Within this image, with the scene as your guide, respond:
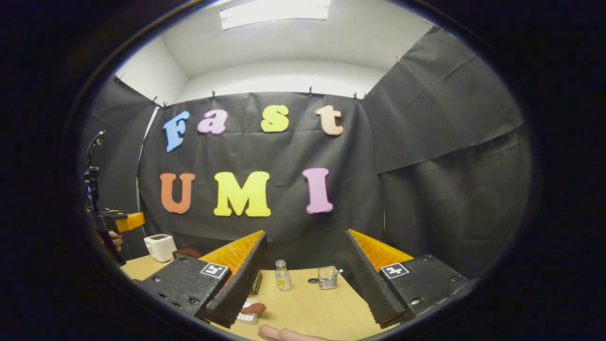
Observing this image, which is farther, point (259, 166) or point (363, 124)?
point (363, 124)

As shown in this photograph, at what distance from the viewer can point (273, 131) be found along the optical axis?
3.132 feet

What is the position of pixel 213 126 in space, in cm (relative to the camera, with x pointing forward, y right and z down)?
(89.9, -64.1, -38.6)

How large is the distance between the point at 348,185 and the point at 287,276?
687 mm

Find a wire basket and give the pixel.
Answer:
[327,277]

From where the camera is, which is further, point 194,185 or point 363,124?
point 363,124

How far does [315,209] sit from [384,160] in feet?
1.841

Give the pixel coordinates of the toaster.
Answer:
[160, 247]

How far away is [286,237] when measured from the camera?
806 mm

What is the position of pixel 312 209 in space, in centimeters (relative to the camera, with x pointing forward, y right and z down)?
(86.0, 5.1, 23.6)

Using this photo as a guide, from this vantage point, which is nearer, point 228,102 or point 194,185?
point 194,185

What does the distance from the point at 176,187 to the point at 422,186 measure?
143.9 centimetres

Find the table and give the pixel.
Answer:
(307, 308)

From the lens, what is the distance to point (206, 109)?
92.2 cm

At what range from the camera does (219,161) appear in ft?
2.826

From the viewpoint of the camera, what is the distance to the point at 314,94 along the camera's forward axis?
1104 mm

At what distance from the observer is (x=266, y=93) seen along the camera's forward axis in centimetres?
103.5

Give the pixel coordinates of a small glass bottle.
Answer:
(282, 275)

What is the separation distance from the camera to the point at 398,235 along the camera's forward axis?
2.275 feet

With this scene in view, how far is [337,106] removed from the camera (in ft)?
3.555

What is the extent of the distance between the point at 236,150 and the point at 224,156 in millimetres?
86
